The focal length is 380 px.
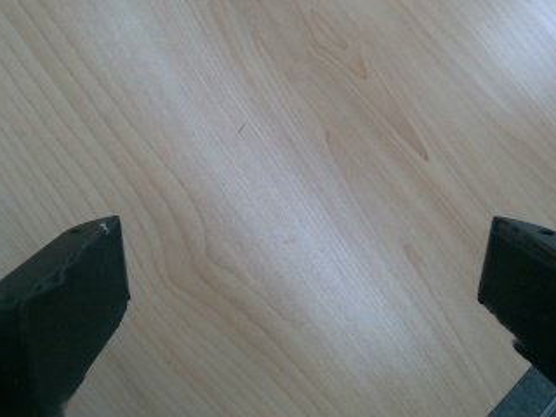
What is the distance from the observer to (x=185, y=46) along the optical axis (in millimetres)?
242

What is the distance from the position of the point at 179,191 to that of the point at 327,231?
0.313 ft

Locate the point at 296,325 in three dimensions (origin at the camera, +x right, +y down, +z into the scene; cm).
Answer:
(1.1, 7.1, 22.8)

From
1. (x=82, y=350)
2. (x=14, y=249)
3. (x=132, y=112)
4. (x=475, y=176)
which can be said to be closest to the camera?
(x=82, y=350)

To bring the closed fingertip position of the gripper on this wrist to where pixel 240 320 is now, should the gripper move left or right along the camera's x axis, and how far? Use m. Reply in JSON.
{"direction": "left", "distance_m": 0.028}

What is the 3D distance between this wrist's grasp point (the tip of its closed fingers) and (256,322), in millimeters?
127

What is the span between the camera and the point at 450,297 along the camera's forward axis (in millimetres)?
253

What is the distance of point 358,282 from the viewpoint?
0.790 ft

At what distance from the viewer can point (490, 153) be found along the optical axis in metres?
0.278

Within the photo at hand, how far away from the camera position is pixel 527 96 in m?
0.294

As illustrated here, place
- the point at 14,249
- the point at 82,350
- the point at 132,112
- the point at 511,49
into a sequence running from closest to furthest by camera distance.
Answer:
the point at 82,350, the point at 14,249, the point at 132,112, the point at 511,49

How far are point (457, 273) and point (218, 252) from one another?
162mm

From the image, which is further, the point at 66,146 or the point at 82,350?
the point at 66,146

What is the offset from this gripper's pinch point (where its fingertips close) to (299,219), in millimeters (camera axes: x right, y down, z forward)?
(8, -1, 127)

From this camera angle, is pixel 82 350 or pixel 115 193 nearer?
pixel 82 350

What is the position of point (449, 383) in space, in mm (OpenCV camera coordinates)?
(110, 112, 244)

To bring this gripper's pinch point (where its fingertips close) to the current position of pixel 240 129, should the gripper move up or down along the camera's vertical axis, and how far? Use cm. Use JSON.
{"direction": "up", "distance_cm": 5.9}

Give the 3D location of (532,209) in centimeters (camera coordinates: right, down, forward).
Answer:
(18.6, 0.1, 27.8)

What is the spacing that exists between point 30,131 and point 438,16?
294mm

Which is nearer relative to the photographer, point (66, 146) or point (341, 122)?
point (66, 146)

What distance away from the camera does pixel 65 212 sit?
211mm

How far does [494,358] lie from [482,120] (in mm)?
167

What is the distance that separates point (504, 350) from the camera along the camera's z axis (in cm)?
25.6

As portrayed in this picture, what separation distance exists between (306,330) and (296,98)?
150 mm

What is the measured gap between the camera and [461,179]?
0.883ft

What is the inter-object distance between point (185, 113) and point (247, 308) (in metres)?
0.126

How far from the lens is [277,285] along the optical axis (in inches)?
9.03
